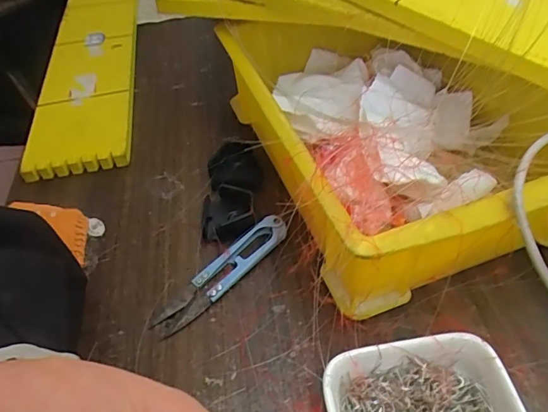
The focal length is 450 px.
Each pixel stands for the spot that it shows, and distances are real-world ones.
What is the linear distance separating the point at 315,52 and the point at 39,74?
0.473 meters

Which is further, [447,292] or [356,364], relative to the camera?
[447,292]

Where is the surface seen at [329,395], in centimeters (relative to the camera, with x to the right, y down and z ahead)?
(2.5, 8.5, 20.3)

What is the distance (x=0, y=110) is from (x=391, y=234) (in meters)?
0.796

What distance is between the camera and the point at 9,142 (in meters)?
0.856

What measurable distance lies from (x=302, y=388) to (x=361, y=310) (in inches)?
2.05

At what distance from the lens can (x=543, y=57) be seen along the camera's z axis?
9.48 inches

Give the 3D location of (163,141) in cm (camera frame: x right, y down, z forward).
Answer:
(-9.3, -5.4, 38.1)

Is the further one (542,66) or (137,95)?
(137,95)

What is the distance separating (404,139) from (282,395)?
158 mm

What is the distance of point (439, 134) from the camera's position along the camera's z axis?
12.95 inches

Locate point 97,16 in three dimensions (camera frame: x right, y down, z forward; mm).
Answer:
(-226, -243, 580)

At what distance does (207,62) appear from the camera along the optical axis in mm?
442

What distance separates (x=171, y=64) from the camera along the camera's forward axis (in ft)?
1.522

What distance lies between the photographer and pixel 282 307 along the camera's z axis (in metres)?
0.266

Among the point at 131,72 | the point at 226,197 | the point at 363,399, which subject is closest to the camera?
the point at 363,399

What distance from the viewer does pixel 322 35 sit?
0.360m

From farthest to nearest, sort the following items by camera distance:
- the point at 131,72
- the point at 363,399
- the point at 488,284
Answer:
the point at 131,72, the point at 488,284, the point at 363,399

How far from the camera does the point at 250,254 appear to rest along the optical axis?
11.29 inches

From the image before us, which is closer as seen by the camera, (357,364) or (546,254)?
(357,364)

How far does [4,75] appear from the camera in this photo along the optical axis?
2.212 feet

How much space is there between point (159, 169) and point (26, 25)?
0.435 metres

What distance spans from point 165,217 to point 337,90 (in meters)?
0.156
